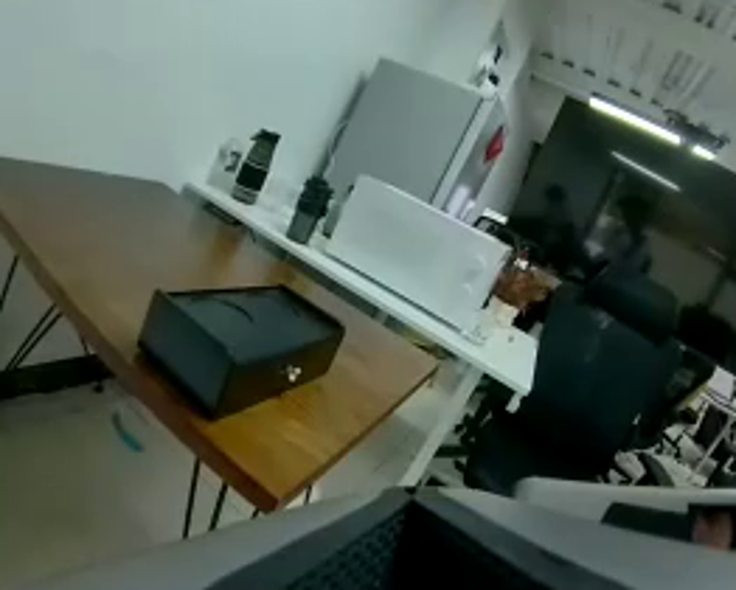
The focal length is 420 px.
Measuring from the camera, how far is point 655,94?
3.211m

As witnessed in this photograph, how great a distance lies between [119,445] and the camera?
1.185 metres

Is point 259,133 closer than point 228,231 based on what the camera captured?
No

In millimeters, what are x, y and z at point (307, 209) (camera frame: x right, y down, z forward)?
(-171, -240, 1177)

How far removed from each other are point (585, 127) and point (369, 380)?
1432 millimetres

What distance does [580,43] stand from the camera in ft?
10.347

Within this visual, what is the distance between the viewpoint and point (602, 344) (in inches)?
52.19

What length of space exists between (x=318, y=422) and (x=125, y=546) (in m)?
0.813

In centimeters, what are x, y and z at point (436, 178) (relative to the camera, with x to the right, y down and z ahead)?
(26.3, -45.0, 158.4)

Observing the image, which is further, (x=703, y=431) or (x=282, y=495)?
(x=703, y=431)

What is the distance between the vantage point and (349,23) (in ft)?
4.891

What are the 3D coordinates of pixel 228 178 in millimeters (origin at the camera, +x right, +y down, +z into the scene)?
(-464, -383, 1355)

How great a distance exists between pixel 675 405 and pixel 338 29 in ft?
8.171

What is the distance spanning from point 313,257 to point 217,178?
50.0 centimetres

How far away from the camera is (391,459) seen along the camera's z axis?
1742mm

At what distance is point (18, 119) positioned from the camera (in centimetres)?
77.7

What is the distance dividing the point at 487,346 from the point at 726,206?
1161 millimetres

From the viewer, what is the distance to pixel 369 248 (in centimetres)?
115.6

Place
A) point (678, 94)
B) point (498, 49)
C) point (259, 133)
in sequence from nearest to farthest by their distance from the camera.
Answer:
point (259, 133) < point (498, 49) < point (678, 94)

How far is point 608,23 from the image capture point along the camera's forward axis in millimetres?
2624

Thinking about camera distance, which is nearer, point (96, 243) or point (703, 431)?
point (96, 243)

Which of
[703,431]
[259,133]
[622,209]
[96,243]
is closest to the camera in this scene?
[96,243]

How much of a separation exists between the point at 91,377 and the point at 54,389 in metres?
0.135
